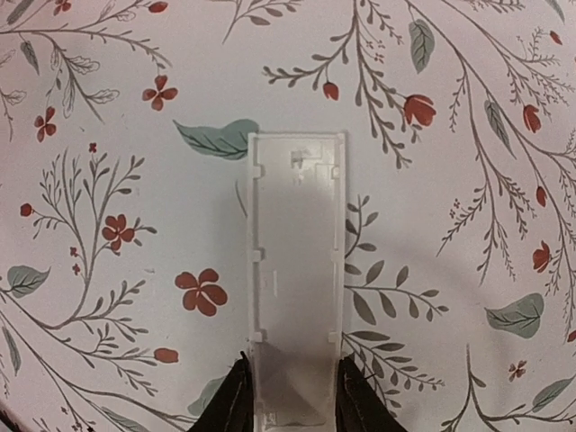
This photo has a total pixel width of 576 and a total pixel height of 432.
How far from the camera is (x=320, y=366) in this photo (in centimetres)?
9.4

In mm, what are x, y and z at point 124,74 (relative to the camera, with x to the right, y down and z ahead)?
(-60, -51, 93)

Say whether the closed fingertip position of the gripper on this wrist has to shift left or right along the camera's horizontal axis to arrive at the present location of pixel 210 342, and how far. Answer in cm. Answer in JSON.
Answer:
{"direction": "left", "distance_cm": 2.8}

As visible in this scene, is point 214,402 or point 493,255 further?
point 493,255

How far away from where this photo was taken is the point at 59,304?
9.5 cm

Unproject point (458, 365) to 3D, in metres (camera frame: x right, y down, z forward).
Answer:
(0.064, 0.058, 0.094)

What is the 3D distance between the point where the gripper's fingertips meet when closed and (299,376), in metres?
0.004

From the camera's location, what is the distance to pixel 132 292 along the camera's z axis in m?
0.095

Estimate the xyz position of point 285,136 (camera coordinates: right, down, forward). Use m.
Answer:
(-0.001, -0.024, 0.093)

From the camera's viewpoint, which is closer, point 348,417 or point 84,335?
point 348,417

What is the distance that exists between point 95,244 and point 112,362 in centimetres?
4.6

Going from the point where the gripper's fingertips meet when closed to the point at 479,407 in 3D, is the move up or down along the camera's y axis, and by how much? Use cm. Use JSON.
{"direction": "down", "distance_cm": 3.0}

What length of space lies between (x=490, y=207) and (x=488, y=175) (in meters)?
0.012

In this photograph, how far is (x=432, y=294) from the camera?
3.70 inches

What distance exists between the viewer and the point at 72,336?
0.095m

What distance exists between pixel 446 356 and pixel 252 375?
7.0 cm

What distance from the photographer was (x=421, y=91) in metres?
0.092

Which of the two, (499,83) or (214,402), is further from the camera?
(499,83)

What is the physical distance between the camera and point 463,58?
92 millimetres

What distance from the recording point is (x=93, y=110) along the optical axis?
9.3 centimetres

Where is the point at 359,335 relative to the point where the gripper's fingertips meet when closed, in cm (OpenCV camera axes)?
(2.2, -1.2, 0.1)

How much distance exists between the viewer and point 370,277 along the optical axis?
0.094 m

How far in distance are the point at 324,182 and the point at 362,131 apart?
0.067ft

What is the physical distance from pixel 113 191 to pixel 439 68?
122mm

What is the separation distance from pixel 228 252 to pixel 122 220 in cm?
3.9
